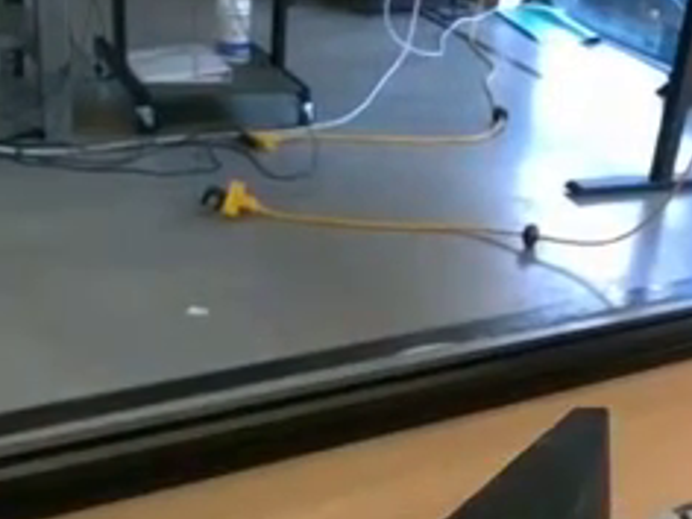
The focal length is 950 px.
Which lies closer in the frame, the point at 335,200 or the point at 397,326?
the point at 397,326

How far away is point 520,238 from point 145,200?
1.06 m

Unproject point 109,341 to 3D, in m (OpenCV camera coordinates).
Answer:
(-0.471, 0.173, 2.148)

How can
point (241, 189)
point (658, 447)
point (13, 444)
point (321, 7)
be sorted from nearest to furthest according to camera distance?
point (13, 444), point (658, 447), point (241, 189), point (321, 7)

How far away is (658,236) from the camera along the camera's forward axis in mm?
2966

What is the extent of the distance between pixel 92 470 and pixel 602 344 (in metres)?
0.24

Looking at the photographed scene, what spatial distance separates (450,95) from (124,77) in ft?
4.45

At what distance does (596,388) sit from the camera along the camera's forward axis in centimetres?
45.2

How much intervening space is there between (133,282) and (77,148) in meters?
0.86

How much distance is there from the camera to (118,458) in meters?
0.36

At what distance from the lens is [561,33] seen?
16.923 ft

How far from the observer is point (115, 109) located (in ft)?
11.06

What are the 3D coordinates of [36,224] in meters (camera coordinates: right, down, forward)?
(-0.740, -0.085, 2.618)

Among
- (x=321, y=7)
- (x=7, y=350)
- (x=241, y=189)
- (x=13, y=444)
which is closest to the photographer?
(x=13, y=444)

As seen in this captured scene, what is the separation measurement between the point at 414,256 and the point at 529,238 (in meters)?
0.39

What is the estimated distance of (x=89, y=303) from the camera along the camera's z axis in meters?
2.28

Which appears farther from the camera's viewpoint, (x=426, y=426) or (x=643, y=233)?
(x=643, y=233)

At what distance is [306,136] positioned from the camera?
11.228 feet

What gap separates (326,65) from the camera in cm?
417.8

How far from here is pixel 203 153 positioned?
3.19m

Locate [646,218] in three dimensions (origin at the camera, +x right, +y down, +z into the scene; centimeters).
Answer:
(100.9, -14.2, 309.1)

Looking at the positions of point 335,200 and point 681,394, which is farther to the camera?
point 335,200

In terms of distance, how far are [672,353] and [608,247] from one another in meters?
2.45
